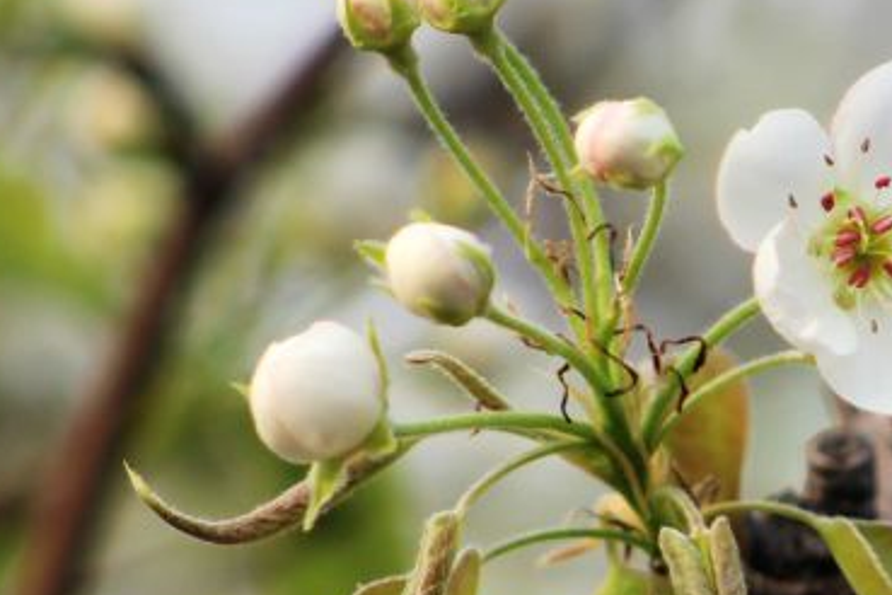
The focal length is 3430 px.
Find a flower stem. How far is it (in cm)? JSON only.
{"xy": [564, 175], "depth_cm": 30.7}
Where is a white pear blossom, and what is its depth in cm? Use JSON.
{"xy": [885, 233], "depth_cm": 31.9}
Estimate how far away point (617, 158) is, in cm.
30.2
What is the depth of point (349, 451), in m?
0.30
